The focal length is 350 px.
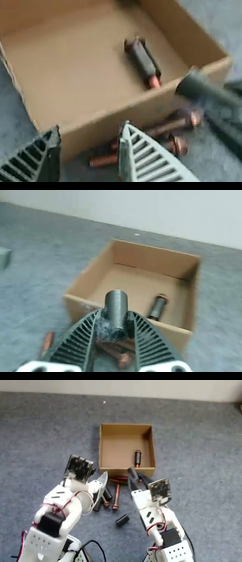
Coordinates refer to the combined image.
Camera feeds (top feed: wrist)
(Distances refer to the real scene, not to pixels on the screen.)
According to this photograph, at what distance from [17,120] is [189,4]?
8.49 inches

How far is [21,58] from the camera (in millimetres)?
320

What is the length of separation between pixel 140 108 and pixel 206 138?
0.067 metres

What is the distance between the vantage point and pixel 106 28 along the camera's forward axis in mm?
348

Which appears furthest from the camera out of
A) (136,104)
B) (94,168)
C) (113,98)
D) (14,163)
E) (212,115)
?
(113,98)

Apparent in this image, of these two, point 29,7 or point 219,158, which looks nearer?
point 219,158

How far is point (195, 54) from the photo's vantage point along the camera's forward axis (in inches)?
12.29

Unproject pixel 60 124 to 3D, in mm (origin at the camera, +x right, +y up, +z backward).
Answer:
(-49, -28, -282)

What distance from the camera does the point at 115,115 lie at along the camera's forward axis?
0.243 meters

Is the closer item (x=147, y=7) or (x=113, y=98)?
(x=113, y=98)

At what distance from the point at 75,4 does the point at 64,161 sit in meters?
0.166

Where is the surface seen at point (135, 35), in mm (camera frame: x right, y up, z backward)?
(14, 55, -344)

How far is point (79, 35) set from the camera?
34.0cm

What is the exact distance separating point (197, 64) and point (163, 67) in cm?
2.9

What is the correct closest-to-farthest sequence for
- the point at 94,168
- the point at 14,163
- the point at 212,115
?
the point at 14,163 → the point at 212,115 → the point at 94,168

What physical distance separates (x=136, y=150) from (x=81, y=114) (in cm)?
19.1

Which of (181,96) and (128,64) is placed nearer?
(181,96)

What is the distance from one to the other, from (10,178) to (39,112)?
0.632 ft

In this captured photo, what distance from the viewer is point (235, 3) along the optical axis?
0.377m

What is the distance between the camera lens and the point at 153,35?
0.345 meters

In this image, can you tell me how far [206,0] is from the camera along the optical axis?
37.8cm

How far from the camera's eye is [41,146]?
121 millimetres

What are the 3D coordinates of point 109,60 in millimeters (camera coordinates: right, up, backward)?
(-11, 29, -324)
